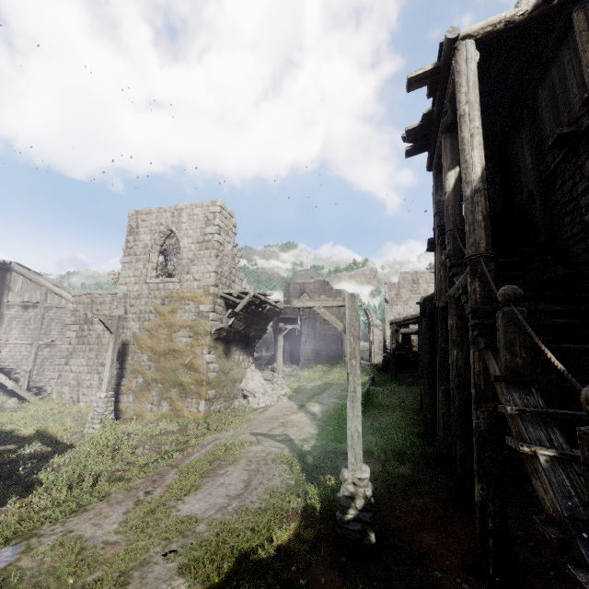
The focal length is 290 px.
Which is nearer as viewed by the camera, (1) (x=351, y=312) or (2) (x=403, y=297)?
(1) (x=351, y=312)

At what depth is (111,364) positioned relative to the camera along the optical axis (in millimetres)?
13711

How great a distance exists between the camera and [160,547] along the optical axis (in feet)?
17.0

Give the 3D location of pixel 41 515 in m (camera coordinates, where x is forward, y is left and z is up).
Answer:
(5.91, 5.07, -4.44)

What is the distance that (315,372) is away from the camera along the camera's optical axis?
95.9ft

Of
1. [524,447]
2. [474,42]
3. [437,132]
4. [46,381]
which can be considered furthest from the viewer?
[46,381]

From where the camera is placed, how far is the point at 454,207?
8016 mm

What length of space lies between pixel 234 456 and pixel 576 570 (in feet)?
29.1

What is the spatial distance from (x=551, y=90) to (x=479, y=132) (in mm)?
2895

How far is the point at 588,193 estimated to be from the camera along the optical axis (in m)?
5.75

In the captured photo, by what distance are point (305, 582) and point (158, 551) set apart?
2512 mm

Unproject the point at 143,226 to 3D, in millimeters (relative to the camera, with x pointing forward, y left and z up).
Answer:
(16969, 8723, 3898)

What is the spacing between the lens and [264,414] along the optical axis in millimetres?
14414

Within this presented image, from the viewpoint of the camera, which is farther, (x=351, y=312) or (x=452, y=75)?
(x=452, y=75)

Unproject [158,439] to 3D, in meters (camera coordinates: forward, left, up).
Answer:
(11.45, 5.28, -5.64)

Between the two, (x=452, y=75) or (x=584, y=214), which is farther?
(x=452, y=75)

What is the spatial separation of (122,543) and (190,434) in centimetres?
657

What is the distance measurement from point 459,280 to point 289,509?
634 centimetres

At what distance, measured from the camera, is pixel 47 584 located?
14.4ft

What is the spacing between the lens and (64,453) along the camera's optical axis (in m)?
10.6

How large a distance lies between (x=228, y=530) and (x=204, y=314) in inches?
404

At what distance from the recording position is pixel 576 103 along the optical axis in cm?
607

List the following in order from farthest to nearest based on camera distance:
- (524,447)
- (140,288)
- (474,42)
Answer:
(140,288)
(474,42)
(524,447)
